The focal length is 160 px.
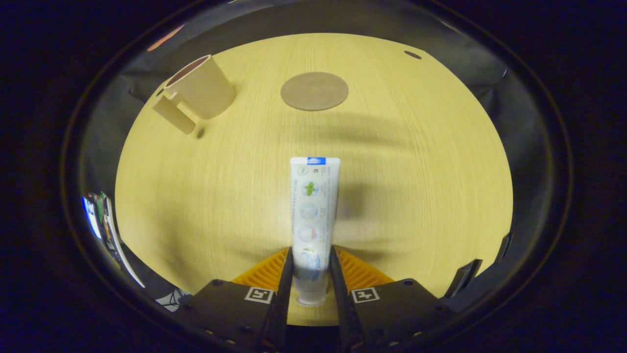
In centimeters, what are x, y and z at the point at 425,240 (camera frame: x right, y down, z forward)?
(12.3, 7.5, 13.0)

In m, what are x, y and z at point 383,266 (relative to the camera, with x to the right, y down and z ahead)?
(0.070, 0.099, 0.128)

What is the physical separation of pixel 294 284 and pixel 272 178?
0.404 ft

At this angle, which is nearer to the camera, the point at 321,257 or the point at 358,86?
the point at 321,257

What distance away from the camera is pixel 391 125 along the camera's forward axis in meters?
0.166

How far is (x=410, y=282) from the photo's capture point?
0.200 ft

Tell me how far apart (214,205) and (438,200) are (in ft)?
0.854

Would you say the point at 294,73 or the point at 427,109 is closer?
the point at 427,109

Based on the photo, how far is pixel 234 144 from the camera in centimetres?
17.0

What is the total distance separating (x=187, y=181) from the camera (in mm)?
165

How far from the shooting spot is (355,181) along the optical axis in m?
0.151

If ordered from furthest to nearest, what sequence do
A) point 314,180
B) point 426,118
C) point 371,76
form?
point 371,76 > point 426,118 > point 314,180

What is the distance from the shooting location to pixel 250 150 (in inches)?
6.51

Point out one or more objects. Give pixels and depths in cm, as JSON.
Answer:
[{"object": "toothpaste", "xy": [312, 215], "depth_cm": 10.8}, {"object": "round brown coaster", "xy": [314, 91], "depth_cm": 18.1}]

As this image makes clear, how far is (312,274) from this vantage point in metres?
0.113

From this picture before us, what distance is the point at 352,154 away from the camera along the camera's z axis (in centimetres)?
15.8

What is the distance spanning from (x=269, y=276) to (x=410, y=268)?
0.480 ft

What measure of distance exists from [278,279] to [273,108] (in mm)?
207
